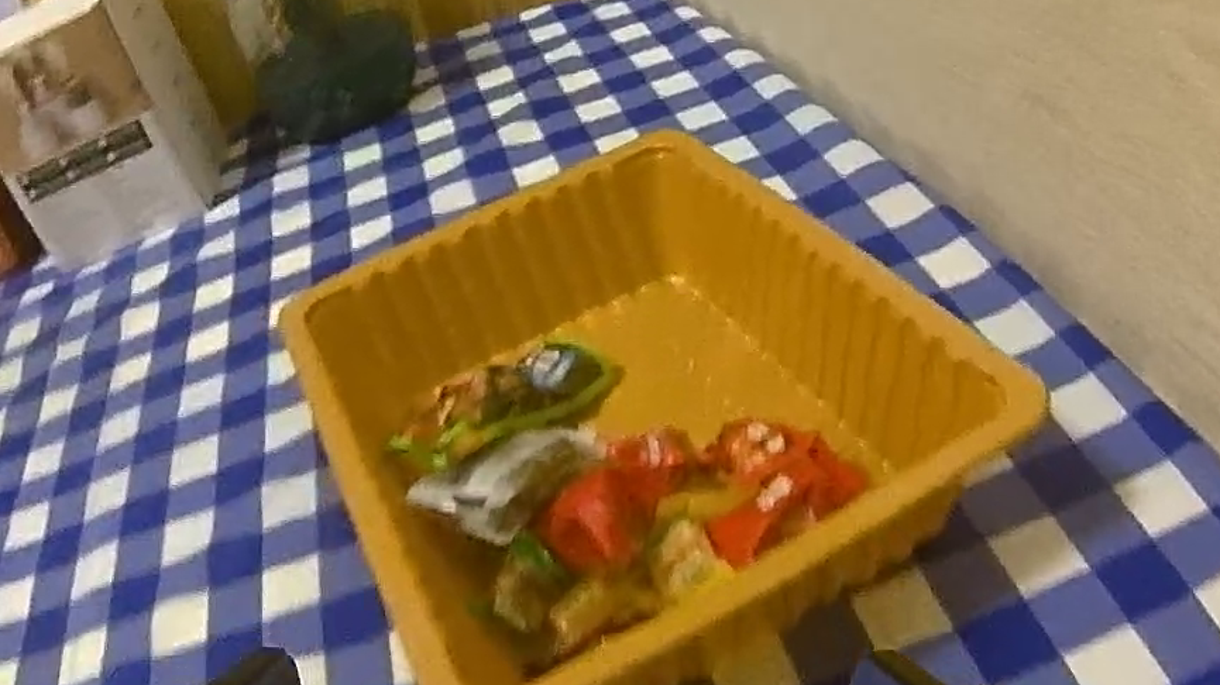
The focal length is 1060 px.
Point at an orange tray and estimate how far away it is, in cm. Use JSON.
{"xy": [731, 306], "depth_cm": 47.5}
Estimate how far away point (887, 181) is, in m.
0.52
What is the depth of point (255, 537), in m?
0.45
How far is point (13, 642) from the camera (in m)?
0.44
